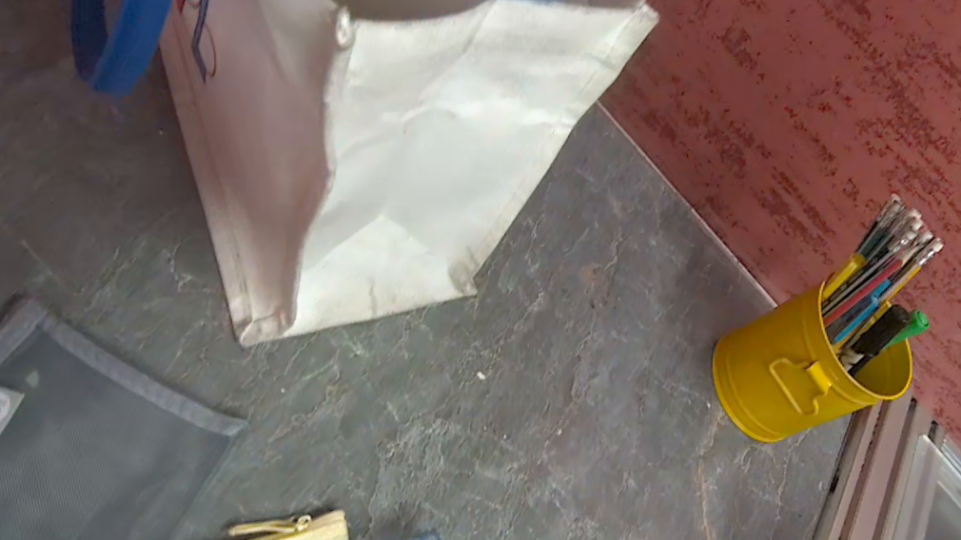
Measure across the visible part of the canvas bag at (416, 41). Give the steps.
Actual span ≈ 19.8 cm
Endpoints: (123, 3), (621, 69)
Apparent span = √((621 − 123)² + (69 − 3)²) = 502 px
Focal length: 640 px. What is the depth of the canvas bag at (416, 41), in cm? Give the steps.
Distance = focal length × actual span / apparent span = 640 × 19.8 / 502 = 25.2 cm
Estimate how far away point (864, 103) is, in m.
0.536
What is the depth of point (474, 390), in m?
0.421
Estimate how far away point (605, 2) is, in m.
0.288
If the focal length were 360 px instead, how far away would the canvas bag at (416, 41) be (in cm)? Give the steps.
Distance = focal length × actual span / apparent span = 360 × 19.8 / 502 = 14.2 cm
